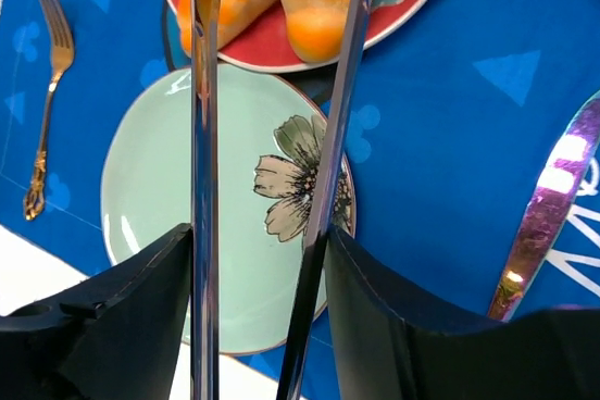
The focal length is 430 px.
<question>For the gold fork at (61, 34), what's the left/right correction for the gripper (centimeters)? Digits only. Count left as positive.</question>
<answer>18.0</answer>
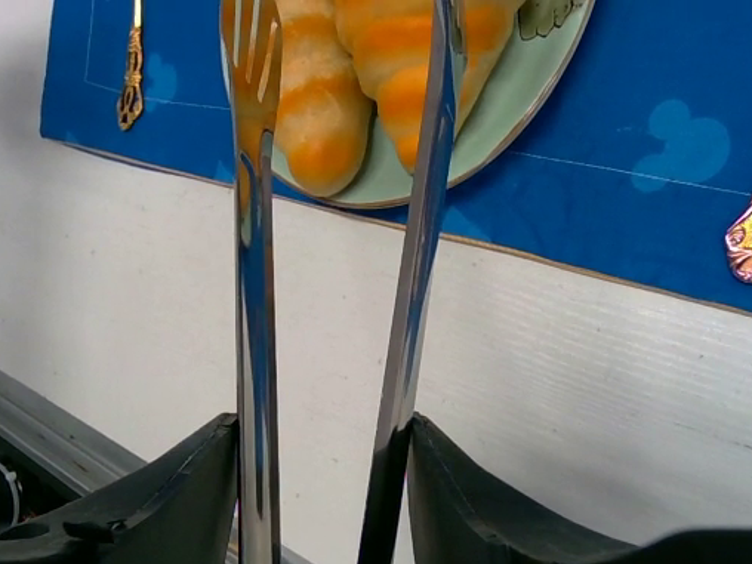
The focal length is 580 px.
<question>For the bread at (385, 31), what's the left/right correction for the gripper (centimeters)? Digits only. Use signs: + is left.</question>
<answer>-2.1</answer>
